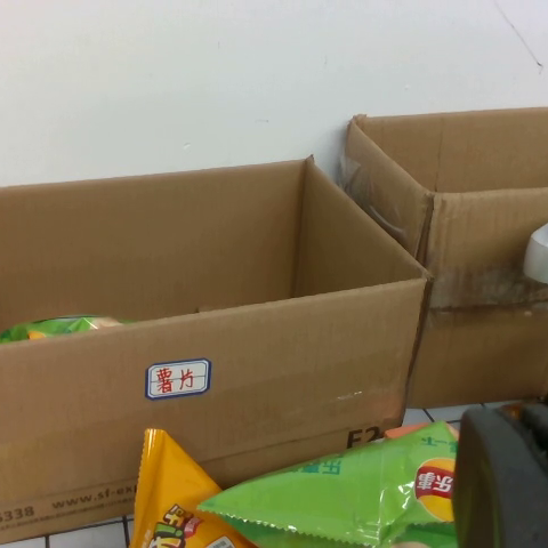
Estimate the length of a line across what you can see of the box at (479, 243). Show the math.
Actual span ≈ 25.1 cm
Opposite edges: (473, 112), (487, 400)
Apparent span = sqrt((487 - 473)^2 + (400 - 112)^2) = 288 px
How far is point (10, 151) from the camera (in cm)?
54.2
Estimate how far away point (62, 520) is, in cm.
44.0
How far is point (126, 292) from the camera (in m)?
0.605
